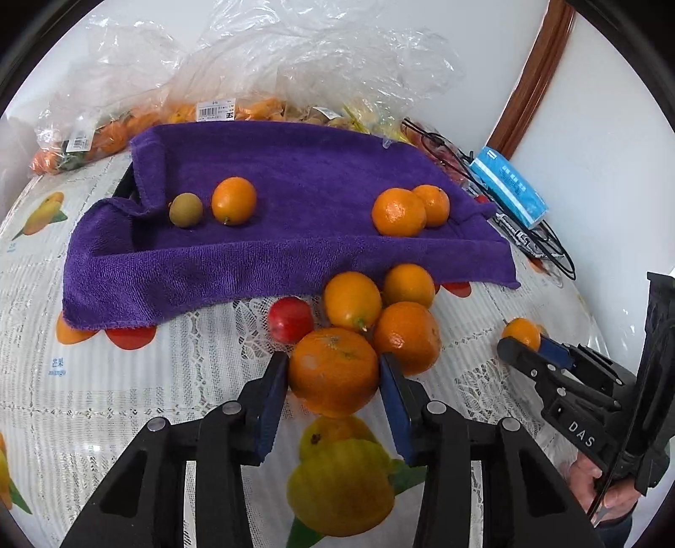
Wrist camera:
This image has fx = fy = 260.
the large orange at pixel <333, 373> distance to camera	0.100 meters.
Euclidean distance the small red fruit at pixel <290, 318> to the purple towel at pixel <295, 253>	0.034 meters.
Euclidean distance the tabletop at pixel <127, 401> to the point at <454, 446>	0.141 meters.
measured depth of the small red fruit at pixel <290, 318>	0.126 meters.
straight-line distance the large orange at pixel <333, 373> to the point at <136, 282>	0.102 meters.
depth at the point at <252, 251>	0.123 meters.
